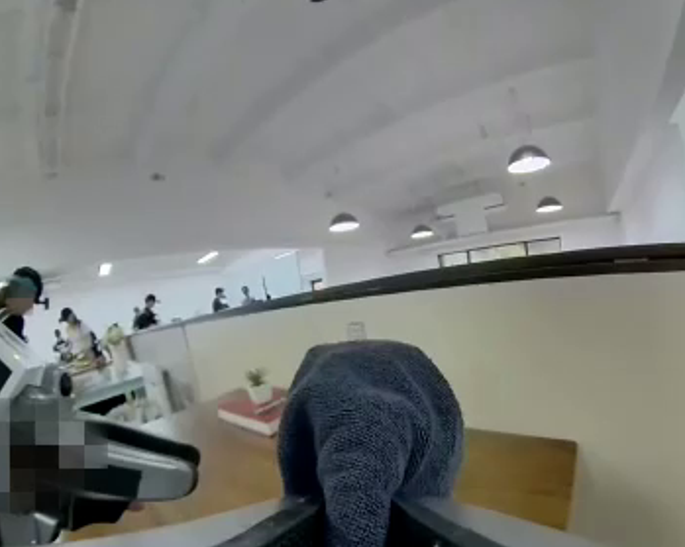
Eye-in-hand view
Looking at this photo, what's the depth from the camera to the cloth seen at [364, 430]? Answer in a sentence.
The distance between the lens and the cloth seen at [364, 430] is 8.8cm.
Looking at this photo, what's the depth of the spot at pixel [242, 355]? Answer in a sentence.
The distance between the lens and the spot at pixel [242, 355] is 93.8cm.
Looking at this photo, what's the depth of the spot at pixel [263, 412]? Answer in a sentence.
The distance between the lens and the spot at pixel [263, 412] is 60.4cm.
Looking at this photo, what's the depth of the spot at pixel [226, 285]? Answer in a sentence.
The distance between the lens and the spot at pixel [226, 285] is 563.1cm.
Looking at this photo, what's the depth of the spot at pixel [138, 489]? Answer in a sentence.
The distance between the lens and the spot at pixel [138, 489] is 12.9cm.
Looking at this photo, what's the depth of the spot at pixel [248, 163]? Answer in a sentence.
The distance between the lens and the spot at pixel [248, 163] is 481.8cm.
